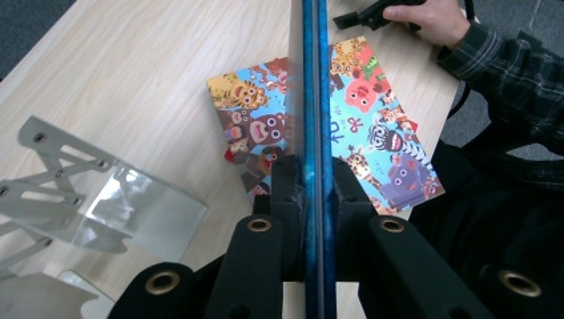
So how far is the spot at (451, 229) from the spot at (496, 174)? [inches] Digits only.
5.7
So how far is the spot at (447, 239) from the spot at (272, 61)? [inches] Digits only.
16.0
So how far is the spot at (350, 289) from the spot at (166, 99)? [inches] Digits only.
14.7
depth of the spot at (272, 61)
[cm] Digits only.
42.3
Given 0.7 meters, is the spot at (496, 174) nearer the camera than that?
yep
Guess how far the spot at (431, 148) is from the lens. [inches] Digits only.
17.9
